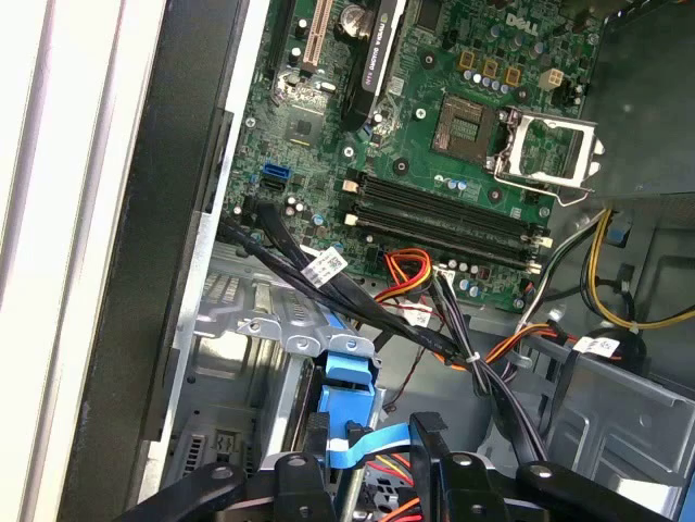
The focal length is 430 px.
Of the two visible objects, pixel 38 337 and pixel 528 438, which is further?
pixel 38 337

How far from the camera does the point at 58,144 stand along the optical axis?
0.27 m

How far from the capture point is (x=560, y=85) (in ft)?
1.02

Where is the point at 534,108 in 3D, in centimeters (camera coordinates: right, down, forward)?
(13.9, -11.5, 31.3)

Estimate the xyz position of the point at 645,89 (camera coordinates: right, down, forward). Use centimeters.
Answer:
(19.7, -11.5, 27.9)

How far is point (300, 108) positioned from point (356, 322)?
142 millimetres

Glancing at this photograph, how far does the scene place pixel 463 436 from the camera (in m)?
0.35

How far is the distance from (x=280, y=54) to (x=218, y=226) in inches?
4.60

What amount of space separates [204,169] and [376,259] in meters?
0.18

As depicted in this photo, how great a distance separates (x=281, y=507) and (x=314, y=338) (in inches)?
2.74

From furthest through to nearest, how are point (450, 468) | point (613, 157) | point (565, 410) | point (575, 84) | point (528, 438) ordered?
point (575, 84) > point (613, 157) > point (565, 410) > point (528, 438) > point (450, 468)

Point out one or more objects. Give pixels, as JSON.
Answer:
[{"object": "flat blue disk wire", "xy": [376, 445]}]

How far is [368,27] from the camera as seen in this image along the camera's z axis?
23.0 cm

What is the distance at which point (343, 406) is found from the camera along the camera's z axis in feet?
0.53

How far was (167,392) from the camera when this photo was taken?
138 millimetres

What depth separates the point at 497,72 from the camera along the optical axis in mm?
304

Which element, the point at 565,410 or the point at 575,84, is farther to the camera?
the point at 575,84

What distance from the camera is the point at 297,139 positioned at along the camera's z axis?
28.1 centimetres
